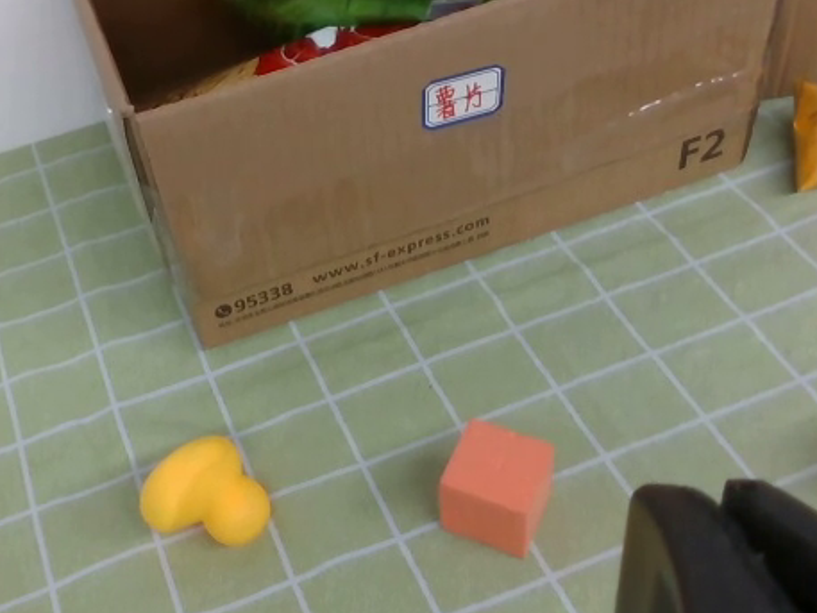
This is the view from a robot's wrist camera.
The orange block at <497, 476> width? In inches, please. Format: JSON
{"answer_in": 1.6}
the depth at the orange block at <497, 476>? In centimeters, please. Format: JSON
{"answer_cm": 44.1}
